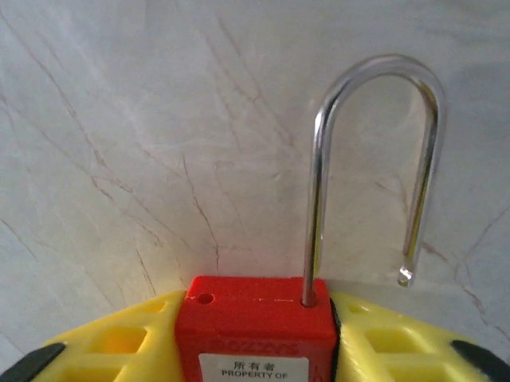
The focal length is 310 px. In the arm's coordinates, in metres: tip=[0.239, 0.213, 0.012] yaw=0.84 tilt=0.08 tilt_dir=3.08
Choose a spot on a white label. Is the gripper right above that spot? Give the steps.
White label: at (254, 368)
Going straight down, the gripper lands at: (256, 310)
Error right in the image ≈ 0.001 m
Error up in the image ≈ 0.001 m
Image right, in the arm's axes = (cos(yaw), sin(yaw)) = (cos(0.84), sin(0.84)) = (0.667, 0.745)
Image up, in the arm's axes = (-sin(yaw), cos(yaw)) = (-0.745, 0.667)
Move = error right × image right + error up × image up = 0.001 × (0.667, 0.745) + 0.001 × (-0.745, 0.667) = (0.000, 0.001) m
Goal = tip + move = (0.239, 0.213) + (0.000, 0.001) = (0.239, 0.214) m
Length of the move = √(0.000² + 0.001²) = 0.001 m
Lined up (within 0.02 m)? 0.001 < 0.02, so yes
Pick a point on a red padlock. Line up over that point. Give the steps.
Red padlock: at (256, 322)
Going straight down, the gripper lands at: (256, 310)
Error right in the image ≈ 0.001 m
Error up in the image ≈ 0.011 m (measured parallel to the ground, though from here the point appears below the landing spot)
Image right, in the arm's axes = (cos(yaw), sin(yaw)) = (cos(0.84), sin(0.84)) = (0.667, 0.745)
Image up, in the arm's axes = (-sin(yaw), cos(yaw)) = (-0.745, 0.667)
Move = error right × image right + error up × image up = 0.001 × (0.667, 0.745) + 0.011 × (-0.745, 0.667) = (-0.008, 0.008) m
Goal = tip + move = (0.239, 0.213) + (-0.008, 0.008) = (0.231, 0.221) m
Length of the move = √((-0.008)² + 0.008²) = 0.011 m
Lined up before moving (within 0.02 m)? 0.011 < 0.02, so yes
